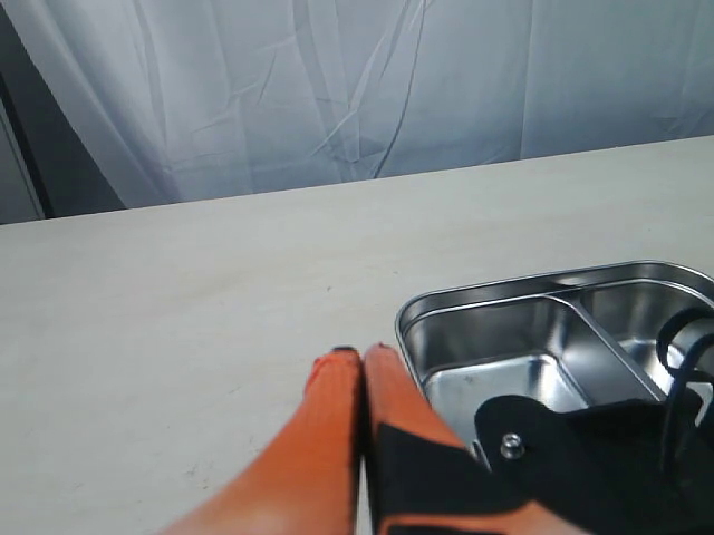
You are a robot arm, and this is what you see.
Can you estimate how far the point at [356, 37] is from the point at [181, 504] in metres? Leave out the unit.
0.568
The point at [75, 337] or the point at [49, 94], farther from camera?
point at [49, 94]
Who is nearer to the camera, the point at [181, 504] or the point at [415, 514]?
point at [415, 514]
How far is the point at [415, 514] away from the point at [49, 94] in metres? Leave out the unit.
0.765
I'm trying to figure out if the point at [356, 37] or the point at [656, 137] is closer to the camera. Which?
point at [356, 37]
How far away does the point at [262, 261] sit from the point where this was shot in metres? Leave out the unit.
0.534
